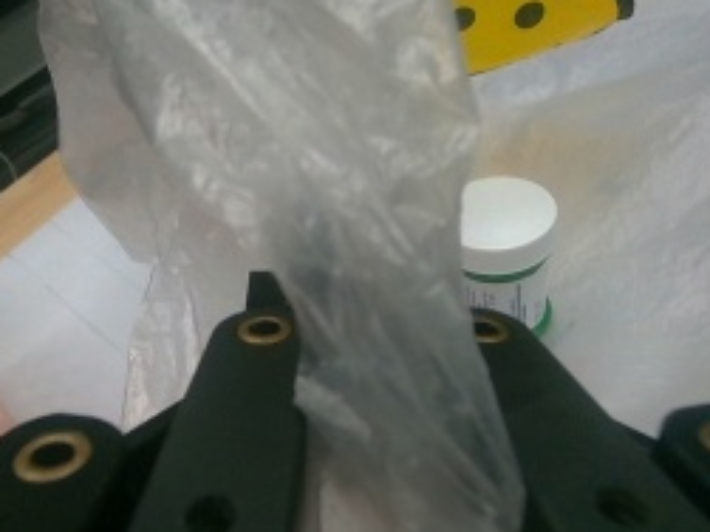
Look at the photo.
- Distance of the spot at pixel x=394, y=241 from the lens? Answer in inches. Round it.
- 3 inches.
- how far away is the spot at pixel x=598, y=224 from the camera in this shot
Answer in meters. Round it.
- 0.28 meters.
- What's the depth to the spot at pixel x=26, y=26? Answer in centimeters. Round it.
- 148 centimeters.
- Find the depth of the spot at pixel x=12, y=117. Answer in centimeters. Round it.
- 187 centimeters.
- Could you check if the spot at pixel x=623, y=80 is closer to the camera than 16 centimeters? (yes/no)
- No.
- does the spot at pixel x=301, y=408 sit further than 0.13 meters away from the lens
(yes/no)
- No.
